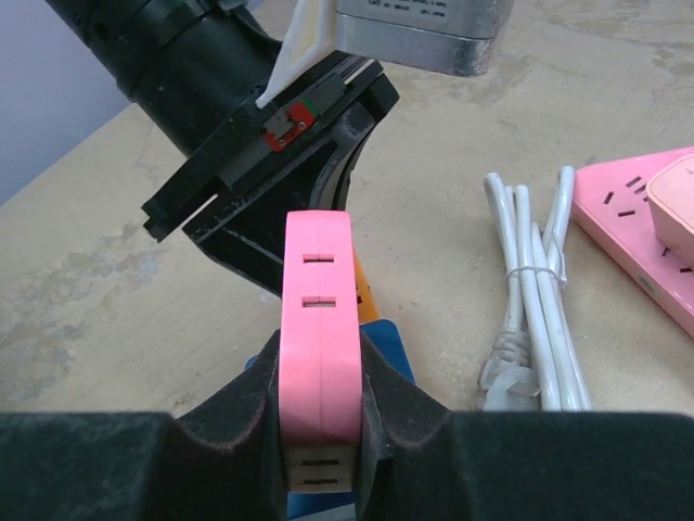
closer one (the surface at (x=164, y=94), the surface at (x=651, y=315)): The surface at (x=164, y=94)
distance from camera to the surface at (x=163, y=294): 13.1 inches
lens-to-surface at (x=679, y=333) distance: 9.4 inches
the surface at (x=228, y=106) or the surface at (x=683, y=150) in front: The surface at (x=228, y=106)
depth at the surface at (x=682, y=237): 8.1 inches
Euclidean the surface at (x=651, y=315)–the surface at (x=163, y=294): 11.9 inches
